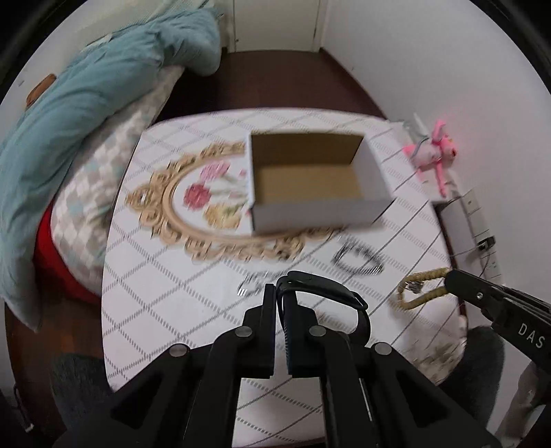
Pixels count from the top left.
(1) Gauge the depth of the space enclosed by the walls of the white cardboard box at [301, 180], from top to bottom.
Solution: approximately 6 cm
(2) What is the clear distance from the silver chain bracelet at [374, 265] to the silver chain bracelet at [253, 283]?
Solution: approximately 6 cm
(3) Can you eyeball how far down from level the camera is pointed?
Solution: approximately 64 degrees
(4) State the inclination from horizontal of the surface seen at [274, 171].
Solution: approximately 5 degrees
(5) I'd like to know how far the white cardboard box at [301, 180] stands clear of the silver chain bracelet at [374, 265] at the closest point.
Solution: approximately 2 cm
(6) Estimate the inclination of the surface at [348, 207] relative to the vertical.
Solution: approximately 0 degrees
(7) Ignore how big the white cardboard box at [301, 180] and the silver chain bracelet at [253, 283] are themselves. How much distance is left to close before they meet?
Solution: approximately 5 cm
